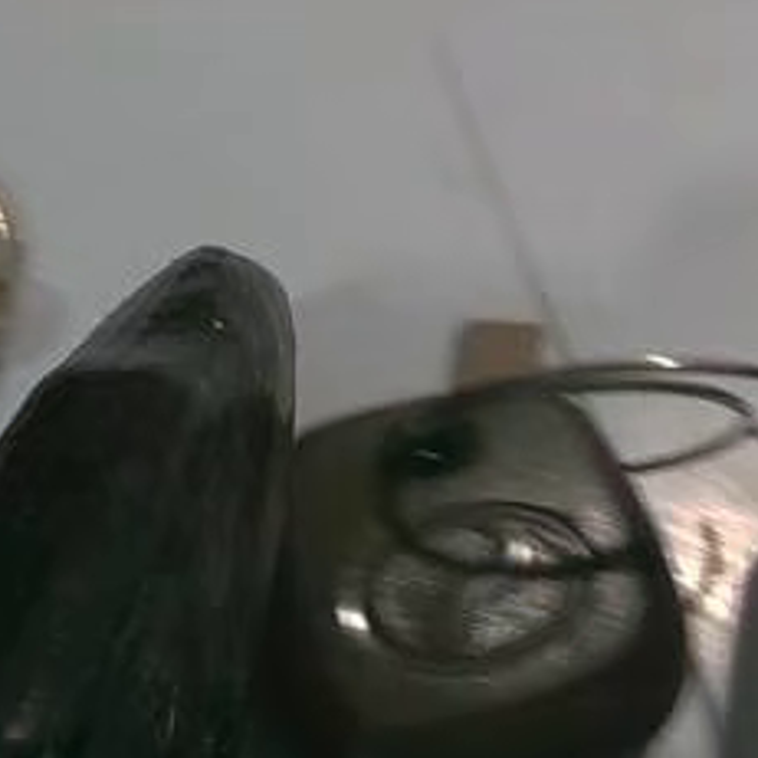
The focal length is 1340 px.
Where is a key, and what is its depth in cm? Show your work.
Pixel: (484, 657)
Endpoints: (293, 710), (671, 710)
Apparent size = 671 - 293 = 378 px
True size ~ 2.7 cm
Distance from the camera = focal length * true size / apparent size = 1340 * 2.7 / 378 = 9.6 cm
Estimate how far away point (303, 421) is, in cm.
12.2
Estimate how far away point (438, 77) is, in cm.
15.2
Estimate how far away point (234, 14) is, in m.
0.15
